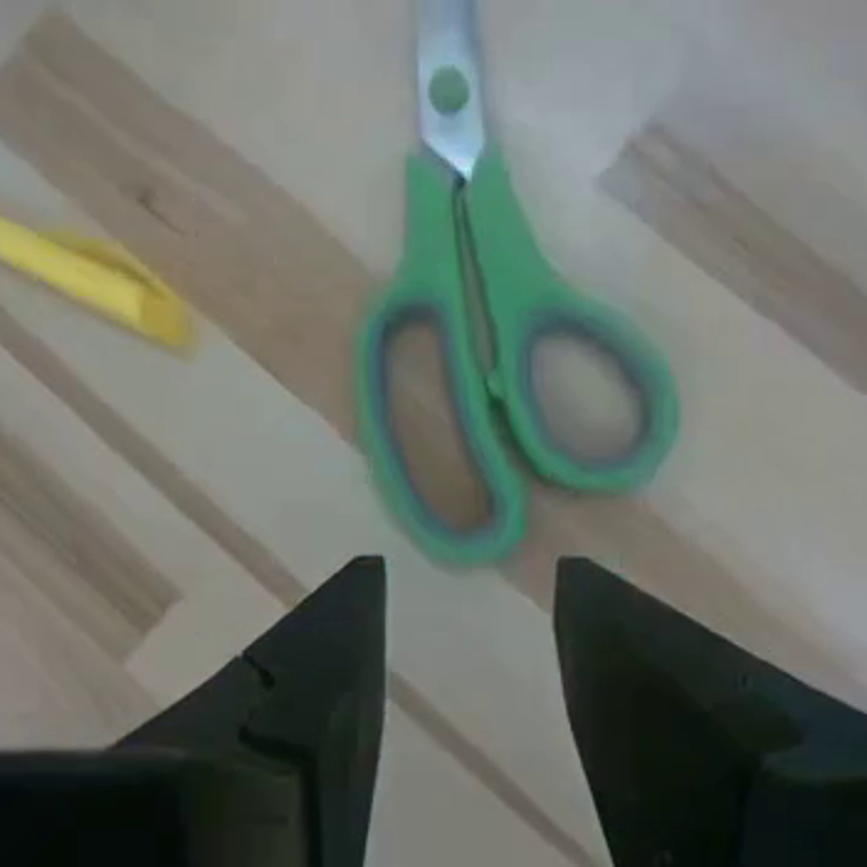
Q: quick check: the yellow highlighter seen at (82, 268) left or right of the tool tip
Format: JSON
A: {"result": "left"}
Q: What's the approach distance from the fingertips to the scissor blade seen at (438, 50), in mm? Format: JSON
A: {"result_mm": 137}
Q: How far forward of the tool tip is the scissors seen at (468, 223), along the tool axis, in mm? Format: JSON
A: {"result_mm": 115}
